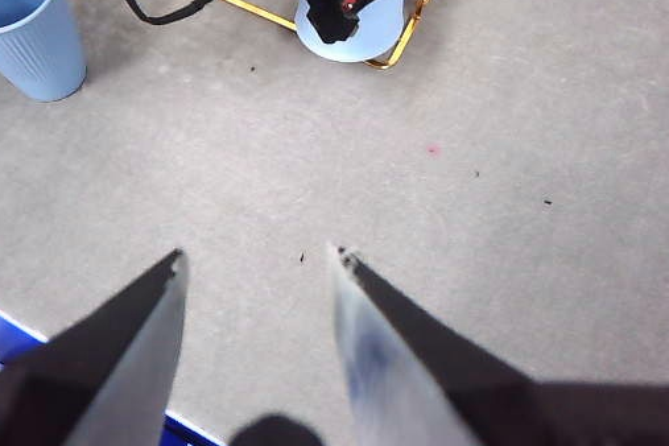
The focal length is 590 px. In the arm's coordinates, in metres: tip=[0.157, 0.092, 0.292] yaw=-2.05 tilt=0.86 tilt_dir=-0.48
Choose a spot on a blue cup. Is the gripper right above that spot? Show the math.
Blue cup: at (36, 34)
Where the gripper would land: (261, 397)
Gap right in the picture ≈ -0.153 m
Gap up in the picture ≈ 0.211 m
Picture right, in the arm's axes = (cos(yaw), sin(yaw)) = (cos(-2.05), sin(-2.05)) = (-0.461, -0.887)
Picture up, in the arm's axes = (-sin(yaw), cos(yaw)) = (0.887, -0.461)
Move = gap right × picture right + gap up × picture up = -0.153 × (-0.461, -0.887) + 0.211 × (0.887, -0.461) = (0.258, 0.038) m
Goal = tip + move = (0.157, 0.092) + (0.258, 0.038) = (0.415, 0.130) m
Length of the move = √(0.258² + 0.038²) = 0.261 m
Lined up (within 0.02 m)? 0.261 ≥ 0.02, so no
